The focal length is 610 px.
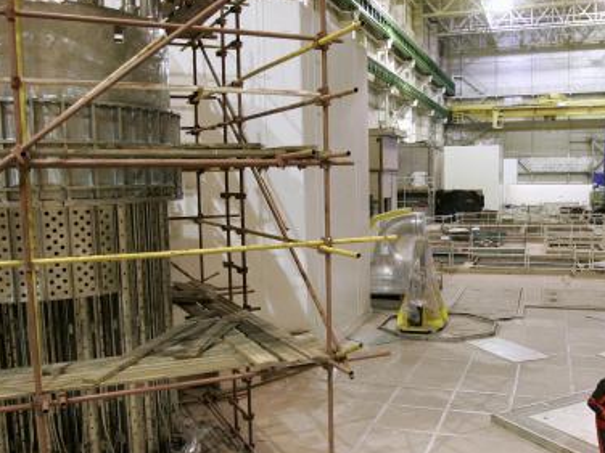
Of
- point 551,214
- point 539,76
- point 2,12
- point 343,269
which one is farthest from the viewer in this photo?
point 539,76

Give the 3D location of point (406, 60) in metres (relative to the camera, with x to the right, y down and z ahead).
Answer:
(4.88, -7.75, 28.63)

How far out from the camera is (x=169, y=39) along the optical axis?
172 inches

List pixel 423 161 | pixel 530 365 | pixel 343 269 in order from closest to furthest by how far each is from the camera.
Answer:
1. pixel 530 365
2. pixel 343 269
3. pixel 423 161

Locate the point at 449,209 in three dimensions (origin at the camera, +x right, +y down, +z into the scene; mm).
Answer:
(6807, -778, 27843)

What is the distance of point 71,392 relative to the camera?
5.22 metres

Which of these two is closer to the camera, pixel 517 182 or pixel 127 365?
pixel 127 365

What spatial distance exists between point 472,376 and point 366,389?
1.73m

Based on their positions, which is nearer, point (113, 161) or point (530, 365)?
point (113, 161)

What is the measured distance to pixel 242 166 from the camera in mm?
4813

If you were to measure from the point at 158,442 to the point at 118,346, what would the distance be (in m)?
1.11

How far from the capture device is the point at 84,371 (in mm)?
4956

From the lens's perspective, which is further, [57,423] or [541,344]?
[541,344]

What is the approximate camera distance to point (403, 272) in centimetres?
1415

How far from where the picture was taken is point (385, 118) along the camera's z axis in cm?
2616

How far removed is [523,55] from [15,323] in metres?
36.9

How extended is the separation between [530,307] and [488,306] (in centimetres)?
96

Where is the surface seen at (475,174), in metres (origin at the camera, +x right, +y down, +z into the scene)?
(8.07, -2.43, 28.09)

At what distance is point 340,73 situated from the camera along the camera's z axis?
11.3 metres

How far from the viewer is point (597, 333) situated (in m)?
11.5

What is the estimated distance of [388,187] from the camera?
17.0 meters

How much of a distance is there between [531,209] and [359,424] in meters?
26.2

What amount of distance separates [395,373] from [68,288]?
18.6 feet
